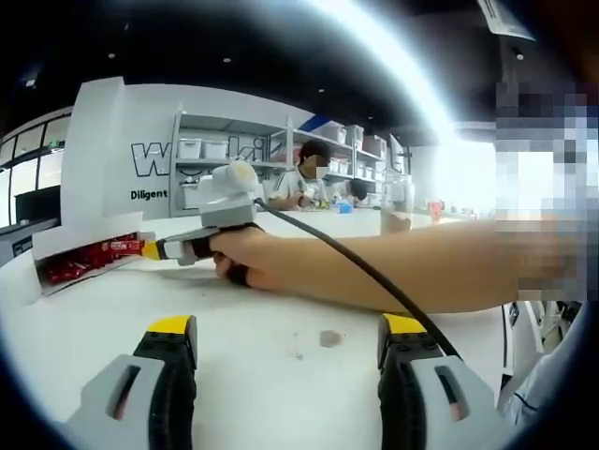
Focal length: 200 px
Operator: Need to know the nearer one: the bare white table at column 271, row 361 or the small dark stain at column 329, row 339. Reply in plain English.
Robot: Looking at the bare white table at column 271, row 361 and the small dark stain at column 329, row 339, what sits nearer the lens is the bare white table.
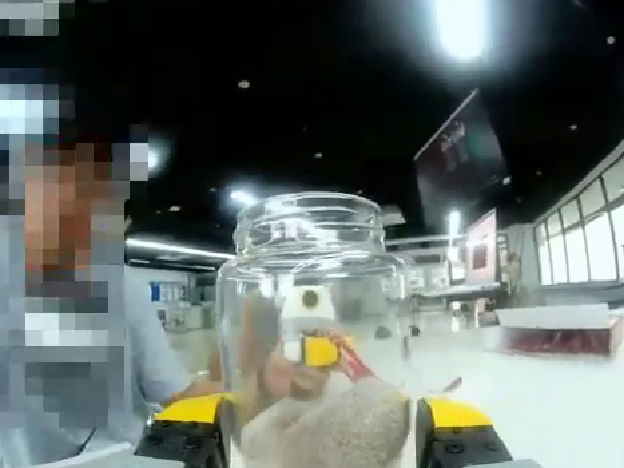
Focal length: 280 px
Operator: Need to know the nearer one: the surface at column 271, row 387 or the surface at column 507, row 68. Reply in plain English.
Robot: Looking at the surface at column 271, row 387 and the surface at column 507, row 68, what sits nearer the lens is the surface at column 271, row 387.
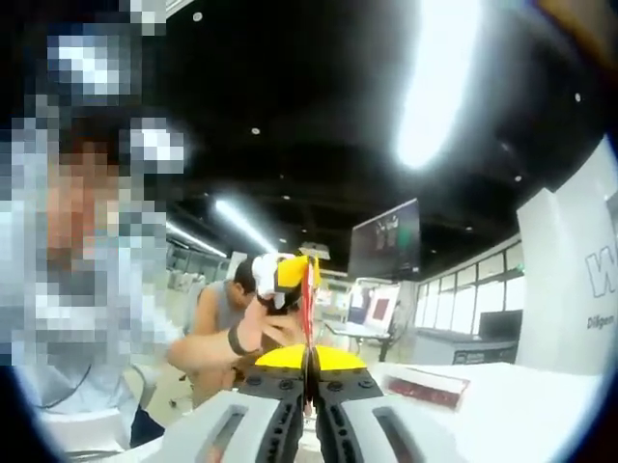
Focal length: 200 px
Operator: Need to know the nearer one: the surface at column 359, row 178 or the flat dark-red packet at column 422, row 388. Reply in plain English.
Robot: Looking at the surface at column 359, row 178 and the flat dark-red packet at column 422, row 388, what sits nearer the lens is the flat dark-red packet at column 422, row 388.
